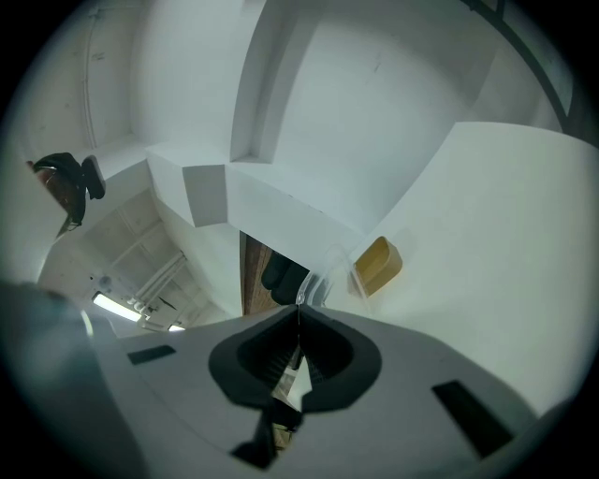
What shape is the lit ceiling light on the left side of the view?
A long, thin rectangle
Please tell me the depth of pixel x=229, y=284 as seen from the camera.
around 76.6 inches
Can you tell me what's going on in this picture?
A fisheye view past a gripper with black fingers shows a pale work surface with a yellowish container and a clear one, white walls, and a room with ceiling lights in the background.
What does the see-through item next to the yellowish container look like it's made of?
Clear plastic
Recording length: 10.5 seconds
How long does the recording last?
10.5 seconds
